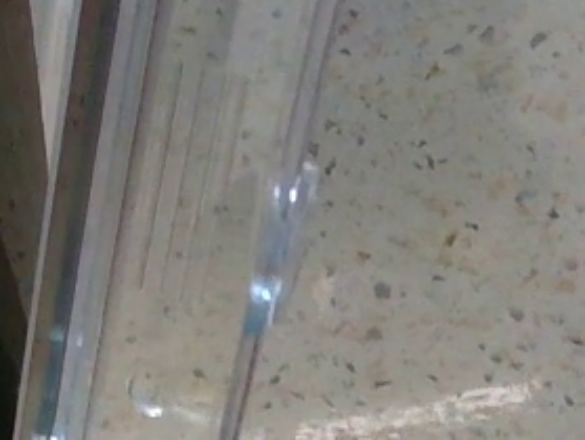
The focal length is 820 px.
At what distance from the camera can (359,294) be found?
0.585 feet

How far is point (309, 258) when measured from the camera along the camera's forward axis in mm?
178

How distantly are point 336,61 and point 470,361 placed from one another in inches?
2.74

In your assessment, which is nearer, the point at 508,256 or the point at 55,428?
the point at 508,256

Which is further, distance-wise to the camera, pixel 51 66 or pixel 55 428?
pixel 55 428

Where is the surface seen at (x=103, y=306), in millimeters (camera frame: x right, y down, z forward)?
(-44, 20, 189)

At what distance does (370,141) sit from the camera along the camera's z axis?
17.0 centimetres

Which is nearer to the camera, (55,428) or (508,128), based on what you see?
(508,128)

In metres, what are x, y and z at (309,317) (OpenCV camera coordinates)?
(0.004, 0.022, 0.182)

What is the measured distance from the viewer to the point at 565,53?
16.0 cm

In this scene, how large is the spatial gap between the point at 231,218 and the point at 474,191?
2.02 inches

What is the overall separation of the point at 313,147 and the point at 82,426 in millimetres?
90

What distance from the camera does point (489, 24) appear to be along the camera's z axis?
0.529ft

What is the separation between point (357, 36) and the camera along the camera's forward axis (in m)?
0.166

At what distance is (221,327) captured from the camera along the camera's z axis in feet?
0.609

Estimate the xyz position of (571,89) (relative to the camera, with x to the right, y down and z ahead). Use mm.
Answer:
(53, -25, 162)

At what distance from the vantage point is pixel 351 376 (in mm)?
183

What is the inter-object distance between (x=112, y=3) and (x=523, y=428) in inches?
4.94

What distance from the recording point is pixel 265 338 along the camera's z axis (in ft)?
0.606

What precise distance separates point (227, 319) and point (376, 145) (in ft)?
0.169

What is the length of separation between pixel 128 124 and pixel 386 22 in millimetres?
58
